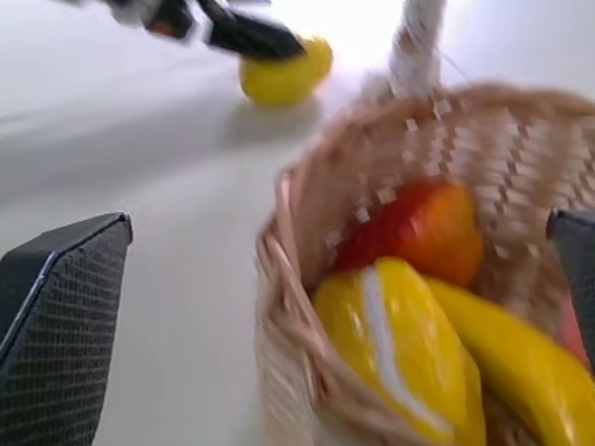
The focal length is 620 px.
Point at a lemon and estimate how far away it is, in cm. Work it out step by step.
Position in the image: (273, 83)
Opposite edges: (244, 91), (332, 58)
Size in pixels = √((332 − 244)² + (91 − 58)²) = 94 px
Real size ≈ 6.6 cm
Distance from the camera = focal length × real size / size in pixels = 620 × 6.6 / 94 = 43.5 cm
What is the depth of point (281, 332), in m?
0.178
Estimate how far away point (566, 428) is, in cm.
21.3
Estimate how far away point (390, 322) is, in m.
0.220
